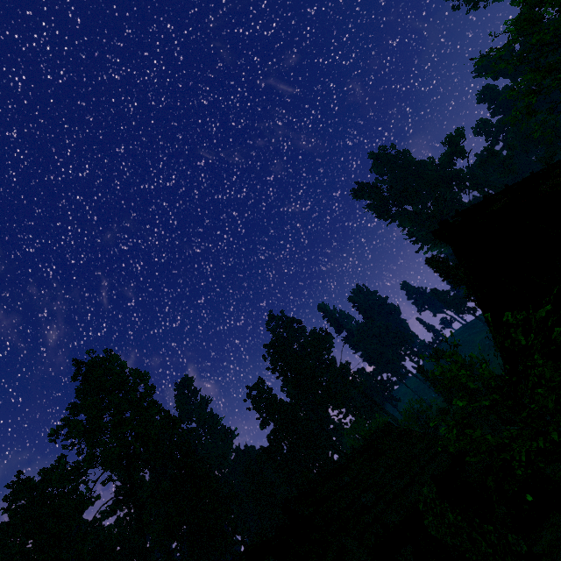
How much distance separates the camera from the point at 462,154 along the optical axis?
71875mm

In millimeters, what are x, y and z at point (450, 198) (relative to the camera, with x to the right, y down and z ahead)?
(47506, -22955, 78562)

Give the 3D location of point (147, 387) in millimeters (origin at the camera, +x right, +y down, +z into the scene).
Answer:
(-24619, 19906, 52000)

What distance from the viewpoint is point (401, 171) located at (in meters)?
78.6

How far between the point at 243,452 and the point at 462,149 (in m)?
96.5

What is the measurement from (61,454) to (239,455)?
152 ft

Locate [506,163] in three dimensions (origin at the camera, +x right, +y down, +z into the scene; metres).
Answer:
(52.71, -27.33, 65.50)

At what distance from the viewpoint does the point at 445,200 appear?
78938 mm

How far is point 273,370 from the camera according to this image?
66.6m

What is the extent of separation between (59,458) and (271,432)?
3833cm

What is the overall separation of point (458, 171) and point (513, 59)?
6445 cm

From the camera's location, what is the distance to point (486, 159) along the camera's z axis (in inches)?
2685

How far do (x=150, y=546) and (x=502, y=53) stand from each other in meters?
81.6

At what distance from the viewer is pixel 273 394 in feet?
217

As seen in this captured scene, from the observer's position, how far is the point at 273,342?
7206cm

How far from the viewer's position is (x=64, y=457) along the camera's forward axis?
153 feet

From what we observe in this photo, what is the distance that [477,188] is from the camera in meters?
68.6
